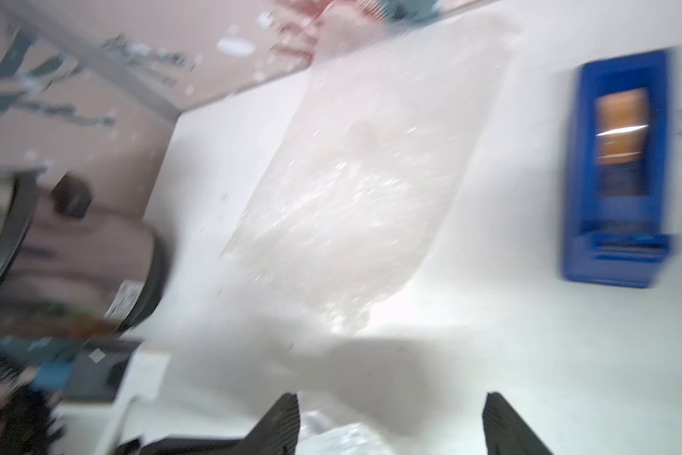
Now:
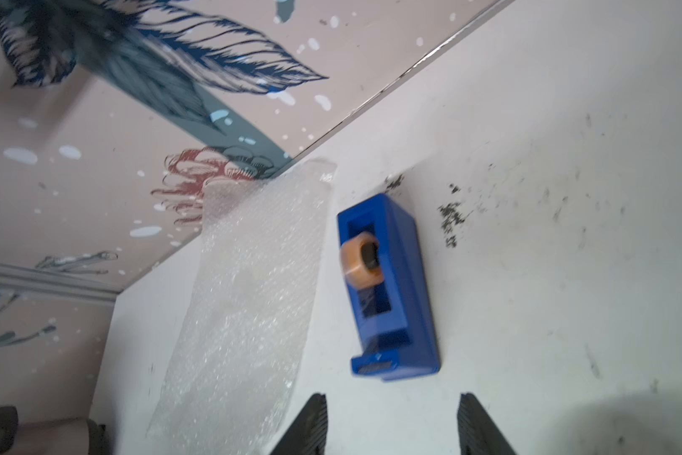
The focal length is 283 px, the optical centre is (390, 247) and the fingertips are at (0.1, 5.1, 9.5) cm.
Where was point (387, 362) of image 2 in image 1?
[655, 249]
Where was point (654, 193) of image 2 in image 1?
out of view
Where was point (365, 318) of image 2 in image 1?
[601, 196]
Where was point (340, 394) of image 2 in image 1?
[491, 278]
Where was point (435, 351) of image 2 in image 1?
[661, 264]
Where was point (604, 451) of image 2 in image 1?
out of view
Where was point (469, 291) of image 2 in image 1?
out of view
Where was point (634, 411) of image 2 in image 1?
out of view
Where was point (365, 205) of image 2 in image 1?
[636, 60]
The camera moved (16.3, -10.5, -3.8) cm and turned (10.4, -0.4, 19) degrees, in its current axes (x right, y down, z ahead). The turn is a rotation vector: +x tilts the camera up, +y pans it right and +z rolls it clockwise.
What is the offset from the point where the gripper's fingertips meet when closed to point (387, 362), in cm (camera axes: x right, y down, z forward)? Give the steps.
Match in image 1: (655, 249)
Lens distortion: small
Corrected for the turn = (655, 249) rotated by (-10.4, 0.4, -19) degrees = (651, 213)
Parallax in x = 651 − 387 = 264 px
Pixels from centre = 651 − 390 = 261 px
Depth = (focal length × move right − pixels from centre × move ahead) / parallax = (283 × 16.3 − 261 × (-3.8)) / 264 = (4612.9 − (-991.8)) / 264 = 5604.7 / 264 = 21.2 cm
Right of the camera ≈ -0.3 cm
Down from the camera ≈ 8.1 cm
From the fingertips = (right, down, depth) − fingertips = (-0.3, 8.1, 21.2) − (0.1, 5.1, 9.5) = (-0.4, 3.0, 11.7) cm
Is that point where the fingertips would close? no
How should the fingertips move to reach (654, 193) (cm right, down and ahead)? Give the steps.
Match in image 1: out of view, so can't triangulate
Depth ≈ 21.5 cm
Right of the camera ≈ 20.1 cm
Down from the camera ≈ -3.9 cm
From the fingertips = (right, down, depth) − fingertips = (20.1, -3.9, 21.5) − (0.1, 5.1, 9.5) = (20.0, -9.0, 12.0) cm
Is that point where the fingertips would close? no
